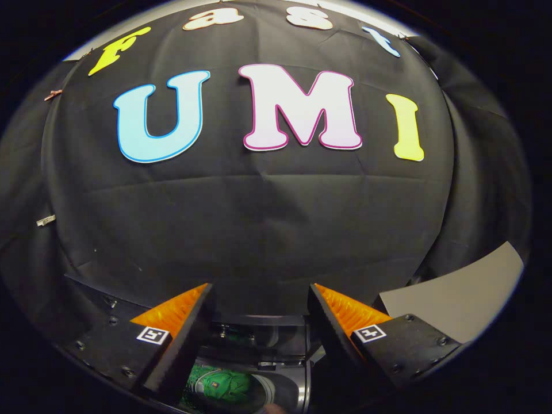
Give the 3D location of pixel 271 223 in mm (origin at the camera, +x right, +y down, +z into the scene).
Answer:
(-12, 56, 542)

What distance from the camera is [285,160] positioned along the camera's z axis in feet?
1.63

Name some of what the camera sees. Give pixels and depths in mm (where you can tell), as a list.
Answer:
- black cloth wall (258, 230): 543 mm
- small square black-and-white marker (153, 335): 53 mm
- flat grey panel (459, 299)
- washing machine (287, 391)
- green garment (221, 383)

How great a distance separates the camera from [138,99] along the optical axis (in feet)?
1.20

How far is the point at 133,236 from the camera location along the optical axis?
0.49 meters

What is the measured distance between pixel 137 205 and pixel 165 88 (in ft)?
1.41

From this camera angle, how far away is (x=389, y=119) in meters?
0.50

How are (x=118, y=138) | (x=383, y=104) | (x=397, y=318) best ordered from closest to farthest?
(x=397, y=318)
(x=118, y=138)
(x=383, y=104)

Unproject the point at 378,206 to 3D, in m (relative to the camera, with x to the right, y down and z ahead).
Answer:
(0.353, -0.007, 0.581)

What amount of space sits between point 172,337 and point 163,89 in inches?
25.31

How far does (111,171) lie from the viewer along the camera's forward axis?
1.371 ft

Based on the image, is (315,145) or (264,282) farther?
(264,282)

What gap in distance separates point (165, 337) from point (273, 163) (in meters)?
0.49

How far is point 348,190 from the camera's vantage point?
54.8cm

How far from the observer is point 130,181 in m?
0.44

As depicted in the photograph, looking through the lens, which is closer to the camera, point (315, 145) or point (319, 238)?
point (315, 145)

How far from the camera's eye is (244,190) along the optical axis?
19.84 inches
